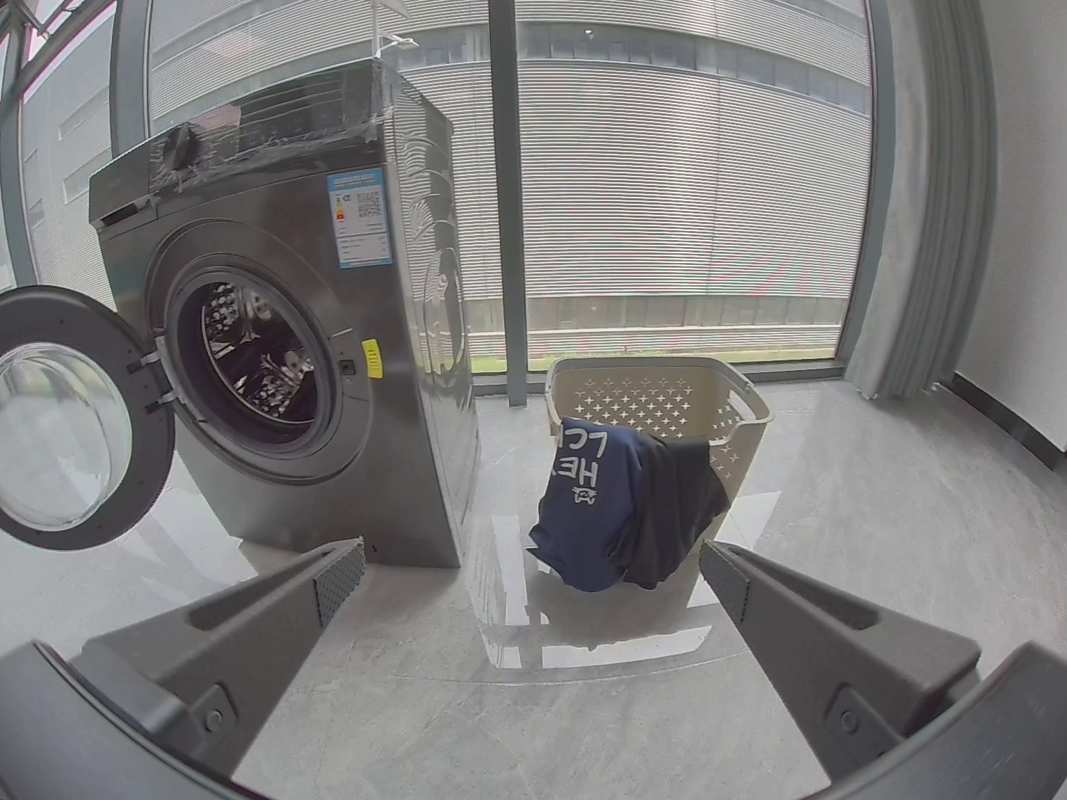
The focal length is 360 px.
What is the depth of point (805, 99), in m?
0.904
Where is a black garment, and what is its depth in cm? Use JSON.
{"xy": [682, 498], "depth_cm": 50.8}
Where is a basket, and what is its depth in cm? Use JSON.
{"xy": [654, 394], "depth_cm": 75.6}
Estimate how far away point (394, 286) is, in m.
0.409
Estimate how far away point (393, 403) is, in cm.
47.9
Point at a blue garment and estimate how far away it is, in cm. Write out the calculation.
Pixel: (588, 506)
Endpoints: (544, 494), (635, 516)
Size in pixels = √((635 − 544)² + (516 − 494)²) = 94 px
Actual size ≈ 14.6 cm
Distance = focal length × actual size / size in pixels = 360 × 14.6 / 94 = 55.9 cm
